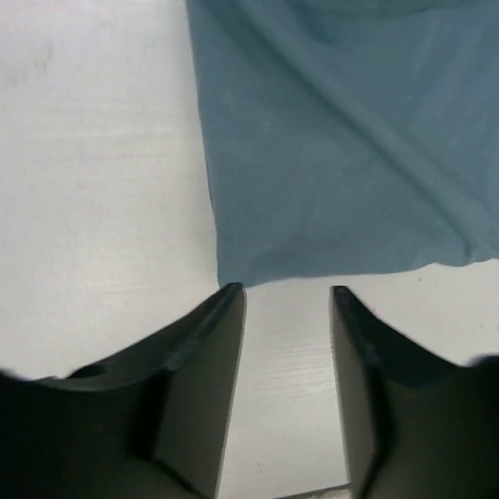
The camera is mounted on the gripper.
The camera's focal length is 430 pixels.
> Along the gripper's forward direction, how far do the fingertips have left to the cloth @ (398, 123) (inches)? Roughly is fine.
6 in
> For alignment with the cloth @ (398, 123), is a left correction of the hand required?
Nope
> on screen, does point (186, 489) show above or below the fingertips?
Below
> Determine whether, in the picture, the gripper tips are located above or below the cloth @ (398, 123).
Below
